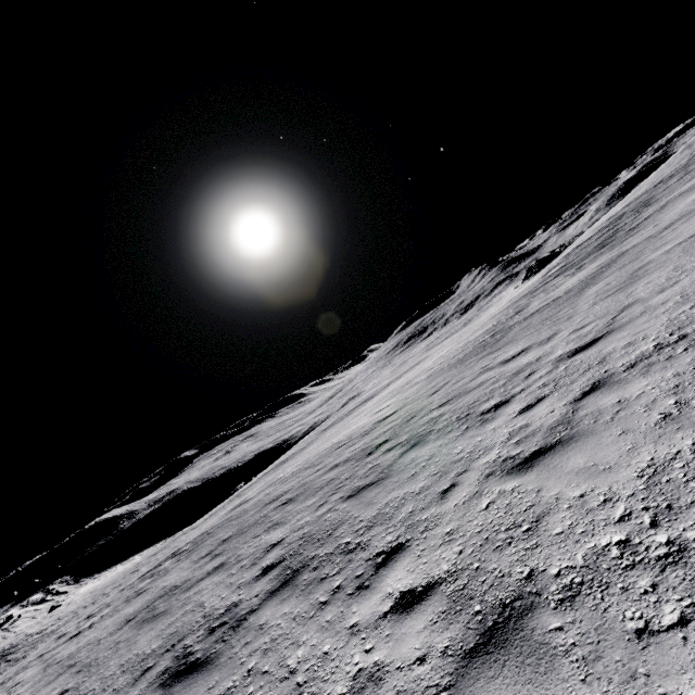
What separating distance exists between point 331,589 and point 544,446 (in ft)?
11.5

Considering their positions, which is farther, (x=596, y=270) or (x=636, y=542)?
(x=596, y=270)

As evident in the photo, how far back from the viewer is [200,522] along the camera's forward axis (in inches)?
1923

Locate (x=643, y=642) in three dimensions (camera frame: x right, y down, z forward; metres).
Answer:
(1.74, 1.74, 2.05)

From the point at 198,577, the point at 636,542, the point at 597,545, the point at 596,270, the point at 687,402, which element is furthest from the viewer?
the point at 596,270

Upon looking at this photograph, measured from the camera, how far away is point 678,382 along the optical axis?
13.6ft

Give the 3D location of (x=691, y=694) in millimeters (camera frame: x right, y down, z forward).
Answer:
(1712, 1728, 1730)

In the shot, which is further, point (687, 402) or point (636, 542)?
point (687, 402)

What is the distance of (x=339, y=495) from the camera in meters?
8.33

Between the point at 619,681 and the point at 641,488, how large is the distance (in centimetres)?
168

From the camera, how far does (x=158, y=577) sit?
38.9 feet

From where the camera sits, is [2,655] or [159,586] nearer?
[159,586]

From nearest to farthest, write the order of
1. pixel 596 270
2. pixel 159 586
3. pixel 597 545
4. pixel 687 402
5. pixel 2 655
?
pixel 597 545
pixel 687 402
pixel 159 586
pixel 596 270
pixel 2 655

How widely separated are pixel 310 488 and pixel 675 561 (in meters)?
9.49

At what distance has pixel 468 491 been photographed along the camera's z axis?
4.95m

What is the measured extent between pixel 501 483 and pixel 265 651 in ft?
12.0

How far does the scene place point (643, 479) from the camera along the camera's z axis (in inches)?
124

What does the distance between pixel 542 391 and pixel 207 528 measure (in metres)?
15.8

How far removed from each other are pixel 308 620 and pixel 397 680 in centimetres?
195

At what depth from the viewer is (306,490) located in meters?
10.7

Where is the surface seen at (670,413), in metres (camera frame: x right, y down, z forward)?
(3.48, 0.71, 3.74)

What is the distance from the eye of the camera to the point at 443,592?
3.44 metres

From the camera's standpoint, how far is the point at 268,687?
12.2ft
